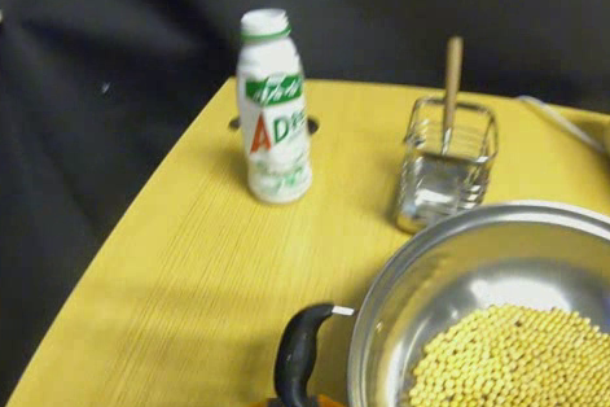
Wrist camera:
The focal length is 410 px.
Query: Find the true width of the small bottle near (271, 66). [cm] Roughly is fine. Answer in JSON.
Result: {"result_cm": 5}
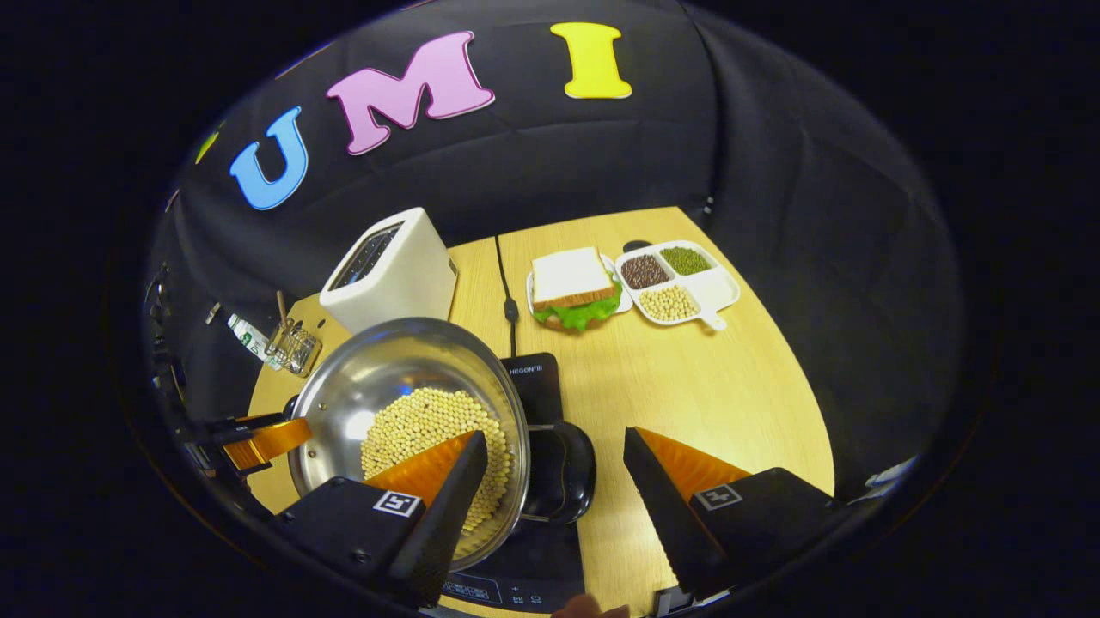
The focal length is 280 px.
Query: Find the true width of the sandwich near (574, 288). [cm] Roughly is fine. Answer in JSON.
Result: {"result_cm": 11}
